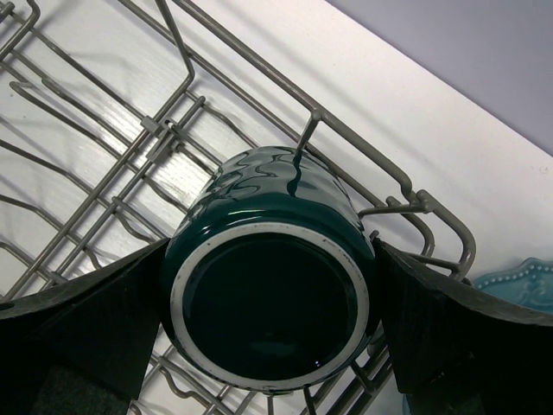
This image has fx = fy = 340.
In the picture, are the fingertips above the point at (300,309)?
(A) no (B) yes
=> B
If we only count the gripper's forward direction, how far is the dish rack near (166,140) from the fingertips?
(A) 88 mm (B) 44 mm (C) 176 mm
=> A
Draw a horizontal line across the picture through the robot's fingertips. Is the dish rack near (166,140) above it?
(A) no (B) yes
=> B
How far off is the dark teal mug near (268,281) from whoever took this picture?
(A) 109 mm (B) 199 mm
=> A
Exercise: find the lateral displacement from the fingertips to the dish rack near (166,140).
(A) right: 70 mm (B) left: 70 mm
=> B
